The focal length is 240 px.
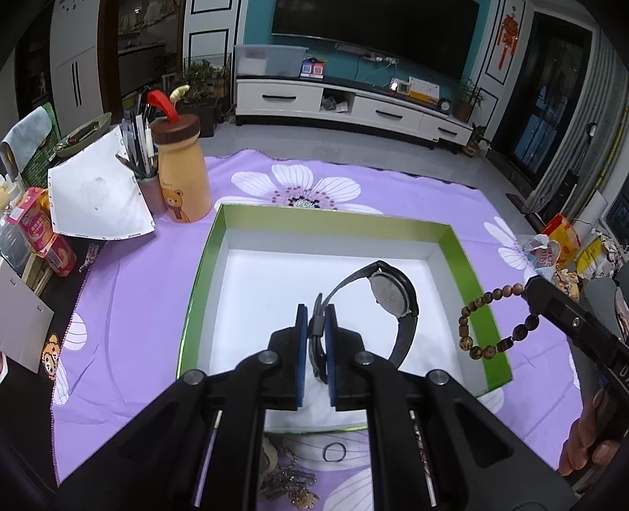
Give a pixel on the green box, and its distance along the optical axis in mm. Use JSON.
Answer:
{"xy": [472, 283], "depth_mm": 225}

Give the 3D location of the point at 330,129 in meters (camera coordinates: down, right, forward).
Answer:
(-0.928, 0.126, 1.712)

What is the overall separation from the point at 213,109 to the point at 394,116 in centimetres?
133.4

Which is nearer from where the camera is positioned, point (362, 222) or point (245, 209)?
point (245, 209)

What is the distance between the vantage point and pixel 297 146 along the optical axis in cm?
145.2

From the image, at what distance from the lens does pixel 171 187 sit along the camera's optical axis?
262mm

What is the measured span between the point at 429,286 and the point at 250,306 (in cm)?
22.7

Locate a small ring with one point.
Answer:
(333,451)

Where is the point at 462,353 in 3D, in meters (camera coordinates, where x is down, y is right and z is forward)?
(0.120, 0.170, 0.221)

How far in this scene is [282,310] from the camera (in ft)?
0.810

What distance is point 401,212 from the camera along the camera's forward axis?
0.397 metres

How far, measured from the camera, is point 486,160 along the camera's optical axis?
221.5 centimetres

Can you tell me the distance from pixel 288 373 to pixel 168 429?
0.045 meters

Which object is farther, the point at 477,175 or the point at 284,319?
the point at 477,175

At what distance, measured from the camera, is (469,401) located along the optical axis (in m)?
0.050

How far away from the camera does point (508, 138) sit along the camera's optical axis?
6.492ft

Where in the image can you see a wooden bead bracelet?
[491,318]

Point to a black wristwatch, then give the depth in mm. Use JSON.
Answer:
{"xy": [389, 299], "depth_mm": 132}

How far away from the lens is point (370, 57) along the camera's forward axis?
57.71 inches

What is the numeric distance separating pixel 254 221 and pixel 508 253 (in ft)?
1.595

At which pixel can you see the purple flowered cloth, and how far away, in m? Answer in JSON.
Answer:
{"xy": [130, 315], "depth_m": 0.205}

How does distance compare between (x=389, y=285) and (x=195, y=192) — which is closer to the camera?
(x=389, y=285)
